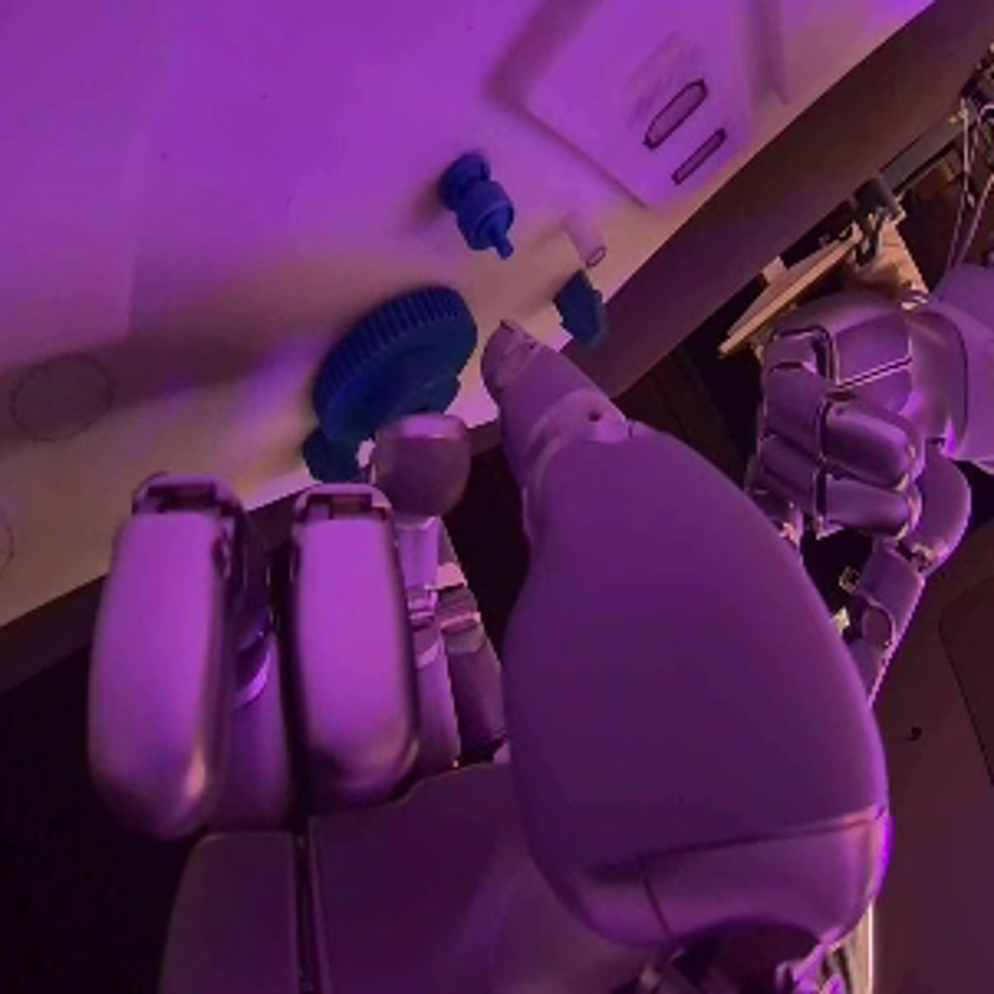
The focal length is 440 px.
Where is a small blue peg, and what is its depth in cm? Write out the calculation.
Location: (472, 202)
Edges: (456, 223), (506, 192)
Span in the image = √((506 - 456)² + (223 - 192)²) = 59 px
Real span ≈ 1.3 cm
Distance = focal length · real span / span in the image = 440 · 1.3 / 59 = 9.7 cm
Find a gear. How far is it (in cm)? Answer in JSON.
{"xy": [383, 360], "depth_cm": 12.6}
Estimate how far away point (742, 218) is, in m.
0.27
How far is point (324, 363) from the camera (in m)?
0.13
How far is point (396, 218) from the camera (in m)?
0.10
